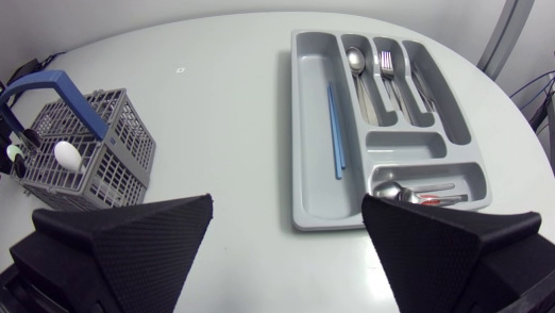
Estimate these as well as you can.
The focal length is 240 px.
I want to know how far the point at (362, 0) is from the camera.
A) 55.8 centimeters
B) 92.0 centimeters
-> A)
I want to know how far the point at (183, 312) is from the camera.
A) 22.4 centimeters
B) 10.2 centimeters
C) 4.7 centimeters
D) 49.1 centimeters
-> A)
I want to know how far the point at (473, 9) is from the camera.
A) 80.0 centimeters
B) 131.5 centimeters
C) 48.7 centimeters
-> C)
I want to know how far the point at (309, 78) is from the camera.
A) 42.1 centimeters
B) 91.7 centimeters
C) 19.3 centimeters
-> A)
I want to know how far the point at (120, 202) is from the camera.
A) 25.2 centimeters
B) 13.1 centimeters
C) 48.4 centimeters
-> A)
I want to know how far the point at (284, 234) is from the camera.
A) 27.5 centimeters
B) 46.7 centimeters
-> A)
